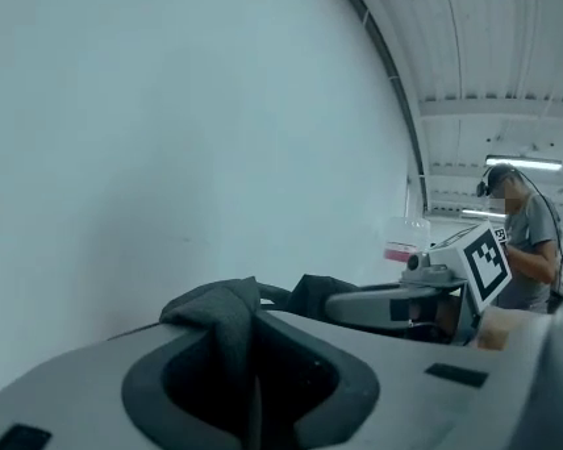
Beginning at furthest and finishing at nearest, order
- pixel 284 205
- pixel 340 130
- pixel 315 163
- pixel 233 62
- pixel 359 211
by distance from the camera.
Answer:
pixel 359 211, pixel 340 130, pixel 315 163, pixel 284 205, pixel 233 62

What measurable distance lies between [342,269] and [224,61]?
993 mm

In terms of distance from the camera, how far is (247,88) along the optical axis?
443 mm

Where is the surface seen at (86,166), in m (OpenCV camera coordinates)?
(-0.307, -0.092, 0.217)

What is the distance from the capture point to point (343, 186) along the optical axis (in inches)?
36.26

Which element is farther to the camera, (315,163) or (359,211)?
(359,211)

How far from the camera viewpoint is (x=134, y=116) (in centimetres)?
26.2

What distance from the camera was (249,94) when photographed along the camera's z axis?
0.448 m

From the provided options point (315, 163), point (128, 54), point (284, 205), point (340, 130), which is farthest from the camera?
point (340, 130)

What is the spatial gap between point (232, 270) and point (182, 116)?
0.369 m

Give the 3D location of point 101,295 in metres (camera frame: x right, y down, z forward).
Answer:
(-0.309, 0.132, 0.256)

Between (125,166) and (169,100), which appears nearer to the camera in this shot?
(125,166)

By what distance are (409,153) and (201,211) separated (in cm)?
326.9

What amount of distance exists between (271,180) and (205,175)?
20.5 centimetres

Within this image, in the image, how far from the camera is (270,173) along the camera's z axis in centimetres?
53.9

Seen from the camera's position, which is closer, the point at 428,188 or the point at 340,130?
the point at 340,130

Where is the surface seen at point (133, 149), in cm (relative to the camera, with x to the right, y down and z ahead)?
(-25.4, -13.2, 27.2)

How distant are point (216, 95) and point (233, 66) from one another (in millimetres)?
107

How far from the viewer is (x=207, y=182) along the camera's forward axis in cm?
39.6

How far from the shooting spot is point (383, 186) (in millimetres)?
1488

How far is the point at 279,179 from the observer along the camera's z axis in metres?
0.570

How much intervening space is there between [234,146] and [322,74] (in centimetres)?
60.5

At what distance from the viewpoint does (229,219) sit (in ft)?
1.489
